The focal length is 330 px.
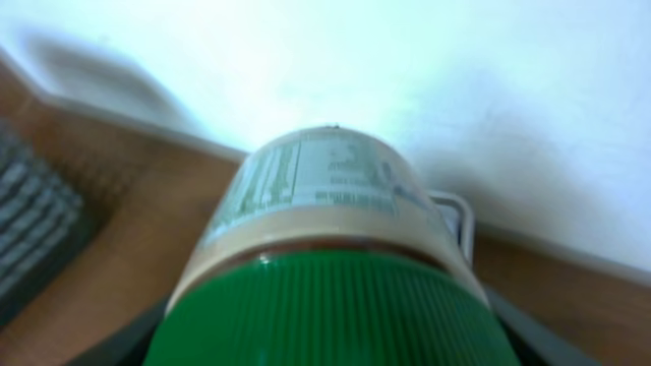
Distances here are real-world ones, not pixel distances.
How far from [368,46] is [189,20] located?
19.9 centimetres

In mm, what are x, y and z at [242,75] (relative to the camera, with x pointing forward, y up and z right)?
(376, 121, -91)

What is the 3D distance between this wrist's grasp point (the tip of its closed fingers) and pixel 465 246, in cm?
24.7

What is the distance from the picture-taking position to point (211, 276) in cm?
6.0

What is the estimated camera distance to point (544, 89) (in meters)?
0.239

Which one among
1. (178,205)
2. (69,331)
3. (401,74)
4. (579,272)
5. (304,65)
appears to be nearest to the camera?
(401,74)

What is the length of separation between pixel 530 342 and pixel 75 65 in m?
0.692

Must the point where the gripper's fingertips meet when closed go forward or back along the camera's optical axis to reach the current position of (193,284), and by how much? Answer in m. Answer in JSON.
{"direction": "back", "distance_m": 0.032}

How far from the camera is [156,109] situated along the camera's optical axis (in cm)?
53.3

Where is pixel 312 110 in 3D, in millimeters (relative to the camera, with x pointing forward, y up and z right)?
(369, 80, -11)

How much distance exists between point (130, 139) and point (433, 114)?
0.506 m

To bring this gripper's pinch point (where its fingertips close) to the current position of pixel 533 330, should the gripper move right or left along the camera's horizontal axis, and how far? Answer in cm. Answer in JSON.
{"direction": "right", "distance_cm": 4.2}

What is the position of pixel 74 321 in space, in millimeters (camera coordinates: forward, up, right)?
(385, -165, -292)

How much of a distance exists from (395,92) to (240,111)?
0.716 ft

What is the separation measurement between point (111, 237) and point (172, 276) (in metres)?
0.121

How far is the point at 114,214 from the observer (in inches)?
18.63

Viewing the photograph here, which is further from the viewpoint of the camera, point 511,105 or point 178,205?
point 178,205

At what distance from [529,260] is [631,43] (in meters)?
0.242

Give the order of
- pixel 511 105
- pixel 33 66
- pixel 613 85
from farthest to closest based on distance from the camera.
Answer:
pixel 33 66 > pixel 511 105 > pixel 613 85

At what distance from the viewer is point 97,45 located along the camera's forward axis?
0.463 meters

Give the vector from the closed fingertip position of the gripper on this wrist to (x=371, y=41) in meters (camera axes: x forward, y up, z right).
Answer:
(0.176, 0.150, 0.041)

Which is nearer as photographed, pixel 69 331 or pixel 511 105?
pixel 511 105

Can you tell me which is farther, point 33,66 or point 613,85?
point 33,66

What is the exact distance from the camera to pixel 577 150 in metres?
0.264

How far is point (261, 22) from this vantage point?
0.306 m

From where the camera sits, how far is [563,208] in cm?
31.8

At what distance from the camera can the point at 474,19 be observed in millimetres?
223
